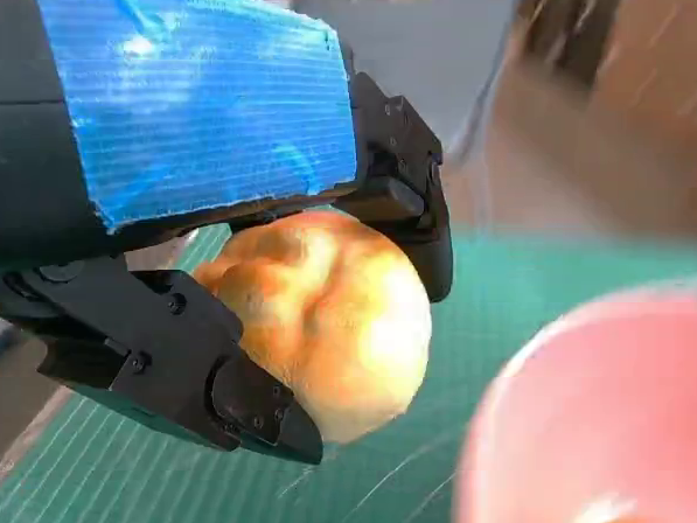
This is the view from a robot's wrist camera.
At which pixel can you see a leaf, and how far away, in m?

Leaf not visible.

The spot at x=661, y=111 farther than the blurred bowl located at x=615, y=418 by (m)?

1.46 metres.

